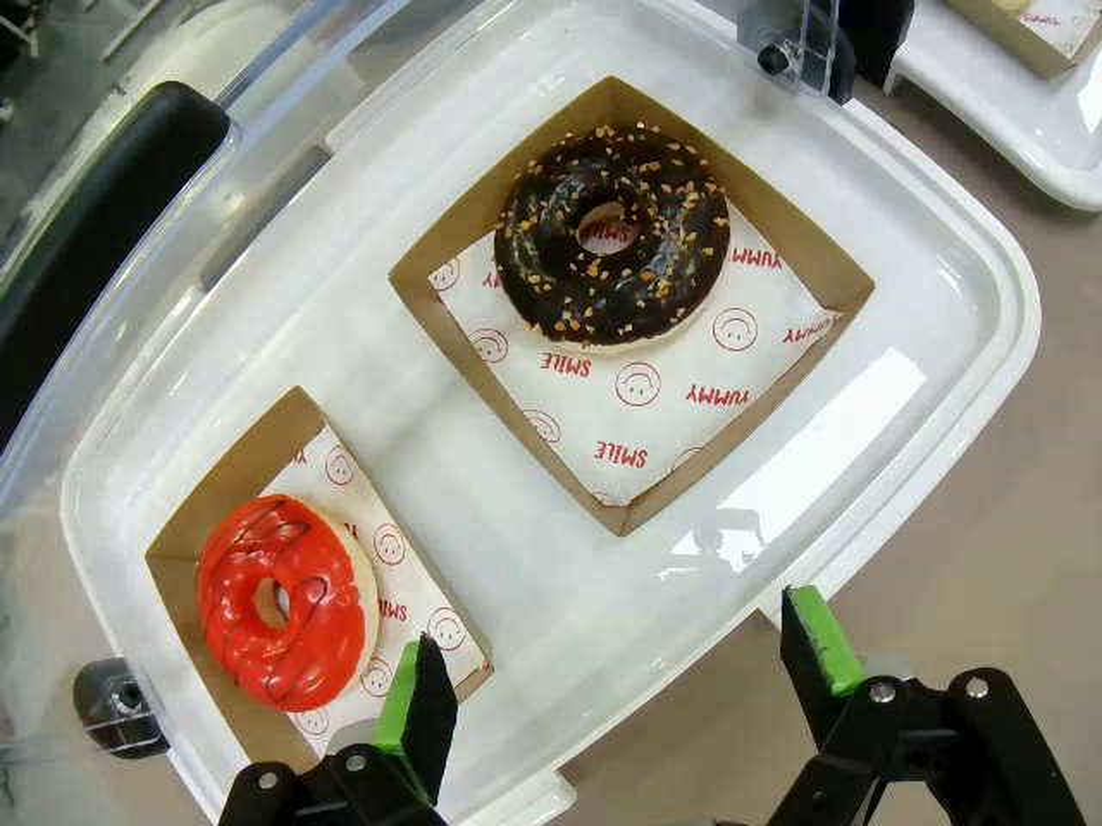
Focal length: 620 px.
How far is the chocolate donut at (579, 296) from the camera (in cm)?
23.6
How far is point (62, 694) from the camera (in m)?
0.299
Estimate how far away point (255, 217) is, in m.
0.284
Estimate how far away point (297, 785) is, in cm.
8.3
